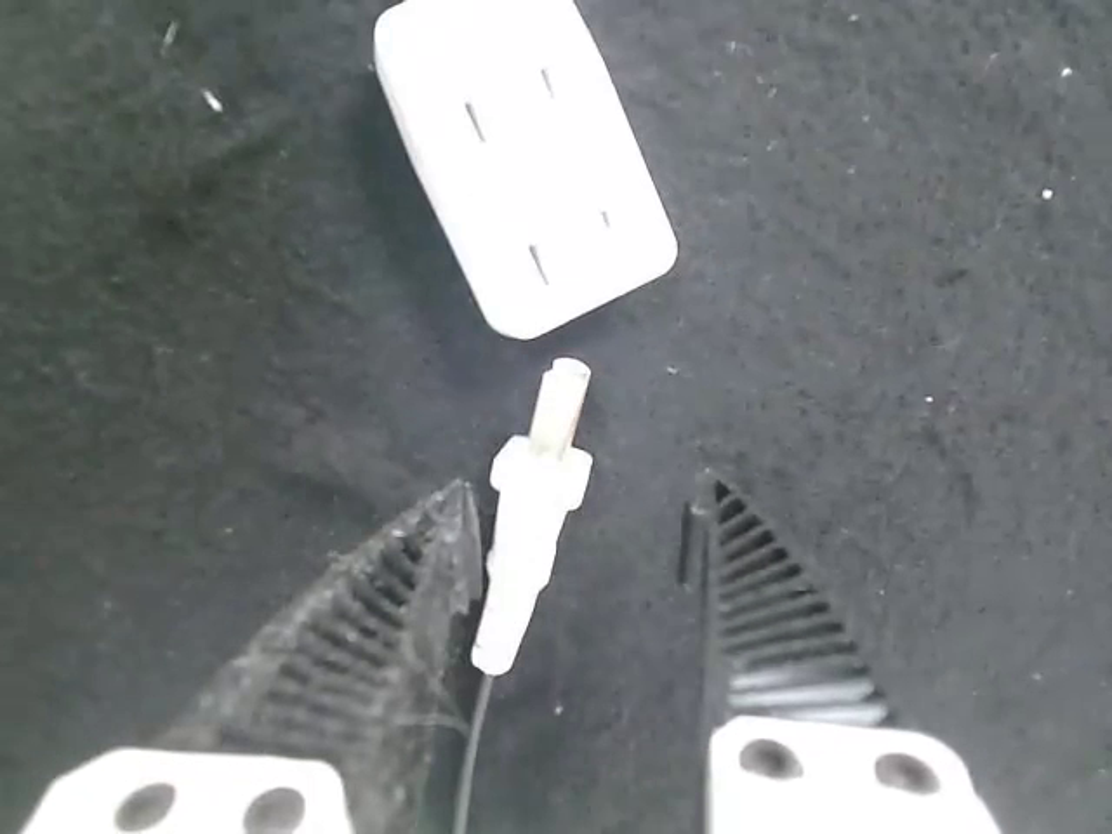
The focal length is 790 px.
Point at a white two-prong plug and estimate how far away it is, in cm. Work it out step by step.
Position in the image: (508, 112)
Edge pixels: (424, 187), (621, 105)
Apparent size = sqrt((621 - 424)**2 + (187 - 105)**2) = 213 px
Actual size ~ 3.1 cm
Distance from the camera = focal length * actual size / apparent size = 790 * 3.1 / 213 = 11.5 cm
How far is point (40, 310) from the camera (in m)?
0.12
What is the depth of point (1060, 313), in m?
0.16
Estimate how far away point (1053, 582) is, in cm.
16.8
